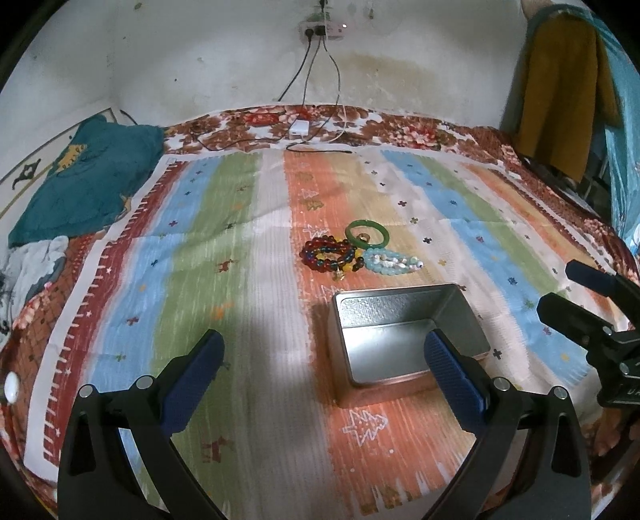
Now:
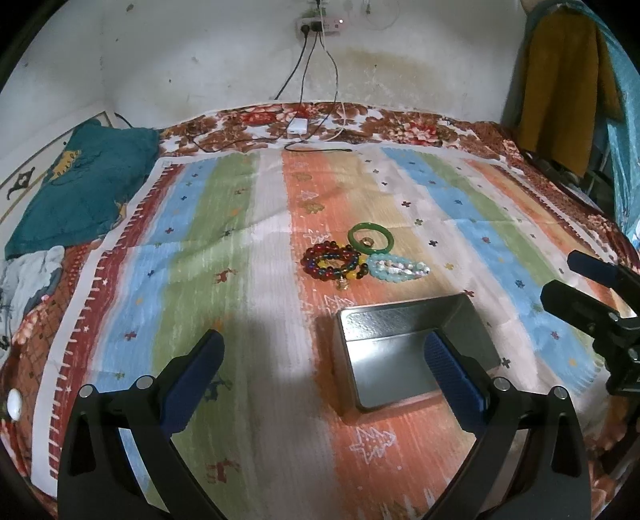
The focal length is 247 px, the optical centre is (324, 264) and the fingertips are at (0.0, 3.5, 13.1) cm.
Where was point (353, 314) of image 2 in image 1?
[347, 299]
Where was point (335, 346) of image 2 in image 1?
[330, 329]
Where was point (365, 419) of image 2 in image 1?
[358, 400]
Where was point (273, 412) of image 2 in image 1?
[269, 392]
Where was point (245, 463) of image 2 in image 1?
[240, 442]
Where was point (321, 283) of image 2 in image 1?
[319, 274]
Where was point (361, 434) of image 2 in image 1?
[354, 416]
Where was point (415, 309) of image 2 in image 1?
[407, 297]
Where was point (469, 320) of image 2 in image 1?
[460, 311]
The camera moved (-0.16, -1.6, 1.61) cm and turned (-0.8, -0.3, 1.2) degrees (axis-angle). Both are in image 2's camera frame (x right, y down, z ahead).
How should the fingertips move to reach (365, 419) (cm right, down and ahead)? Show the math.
In image 1: (358, 400)
Lens distortion: too large to triangulate
Depth ≈ 17.1 cm
Right of the camera ≈ 3.4 cm
Down from the camera ≈ 12.7 cm
Offset = (right, down, depth) − fingertips = (3.4, 12.7, 17.1) − (0.0, 3.5, 13.1) = (3.4, 9.2, 4.0) cm
Between the fingers? no
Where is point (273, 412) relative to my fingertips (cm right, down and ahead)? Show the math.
In image 1: (269, 392)
Lens distortion: too large to triangulate
Depth ≈ 19.3 cm
Right of the camera ≈ -4.7 cm
Down from the camera ≈ 13.6 cm
Offset = (right, down, depth) − fingertips = (-4.7, 13.6, 19.3) − (0.0, 3.5, 13.1) = (-4.7, 10.1, 6.2) cm
Between the fingers? no
